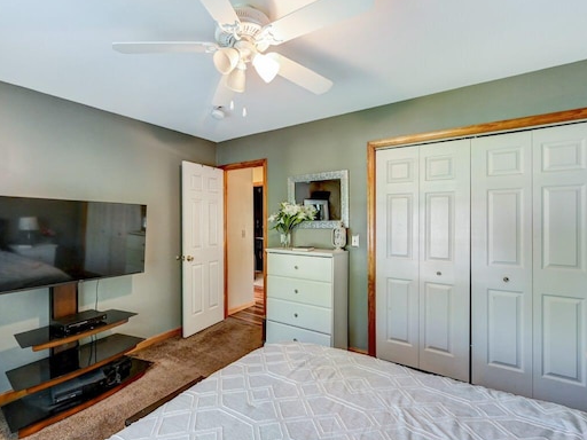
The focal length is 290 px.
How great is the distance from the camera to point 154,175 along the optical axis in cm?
317

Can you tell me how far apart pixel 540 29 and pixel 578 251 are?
1.48 metres

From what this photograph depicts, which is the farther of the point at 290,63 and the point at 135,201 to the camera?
the point at 135,201

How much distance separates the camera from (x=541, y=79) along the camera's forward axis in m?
2.30

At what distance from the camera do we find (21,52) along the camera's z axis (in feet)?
5.57

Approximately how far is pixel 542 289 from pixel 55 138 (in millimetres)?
4042

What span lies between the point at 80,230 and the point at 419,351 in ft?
10.1

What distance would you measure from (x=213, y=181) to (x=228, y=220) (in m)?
0.72

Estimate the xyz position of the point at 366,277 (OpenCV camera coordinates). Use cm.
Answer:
(69, 57, 294)

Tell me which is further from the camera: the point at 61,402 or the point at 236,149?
the point at 236,149

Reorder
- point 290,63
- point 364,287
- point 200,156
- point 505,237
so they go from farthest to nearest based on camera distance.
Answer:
point 200,156 > point 364,287 > point 505,237 > point 290,63

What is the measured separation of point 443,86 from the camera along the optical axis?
2509mm

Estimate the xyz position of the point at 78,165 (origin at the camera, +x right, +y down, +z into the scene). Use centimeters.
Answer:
(-197, -50, 252)

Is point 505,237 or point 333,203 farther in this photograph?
point 333,203

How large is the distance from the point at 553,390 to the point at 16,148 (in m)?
4.41

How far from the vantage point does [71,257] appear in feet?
7.25

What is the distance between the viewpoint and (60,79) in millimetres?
2066

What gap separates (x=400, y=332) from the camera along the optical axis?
279cm

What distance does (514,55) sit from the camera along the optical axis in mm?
2066

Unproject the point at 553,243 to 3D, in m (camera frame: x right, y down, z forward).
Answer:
(1.85, 0.17, 2.29)

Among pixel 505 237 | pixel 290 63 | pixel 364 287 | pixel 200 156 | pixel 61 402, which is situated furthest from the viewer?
pixel 200 156

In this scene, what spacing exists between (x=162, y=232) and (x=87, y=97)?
150 cm

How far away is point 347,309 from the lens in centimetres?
301
